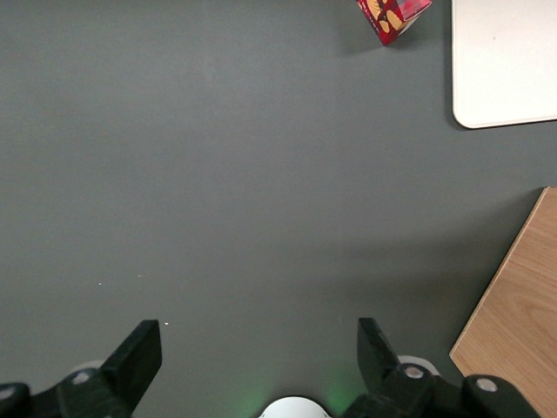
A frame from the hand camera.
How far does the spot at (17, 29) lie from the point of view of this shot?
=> Its depth is about 56.6cm.
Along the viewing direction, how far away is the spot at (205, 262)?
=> 63.5cm from the camera.
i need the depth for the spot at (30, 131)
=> Roughly 60.2cm.
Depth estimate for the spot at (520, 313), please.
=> It's 51.5cm away.
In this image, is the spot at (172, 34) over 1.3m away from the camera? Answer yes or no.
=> No
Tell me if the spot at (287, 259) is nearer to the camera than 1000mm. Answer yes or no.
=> Yes
